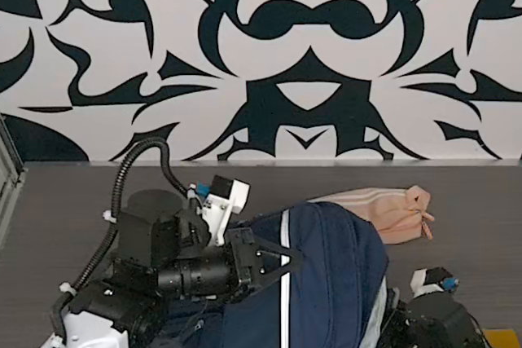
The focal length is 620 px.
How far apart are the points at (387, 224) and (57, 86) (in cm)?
66.1
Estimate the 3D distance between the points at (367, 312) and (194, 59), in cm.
60.0
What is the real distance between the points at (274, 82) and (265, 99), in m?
0.04
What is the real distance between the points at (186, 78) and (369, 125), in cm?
37.1
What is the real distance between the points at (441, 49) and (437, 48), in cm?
1.1
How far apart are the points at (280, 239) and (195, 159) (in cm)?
55.7
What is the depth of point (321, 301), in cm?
74.5
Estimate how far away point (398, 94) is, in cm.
117.4
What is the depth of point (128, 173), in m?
0.61
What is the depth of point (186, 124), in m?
1.22
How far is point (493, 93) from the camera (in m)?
1.17
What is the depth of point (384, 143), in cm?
125.8
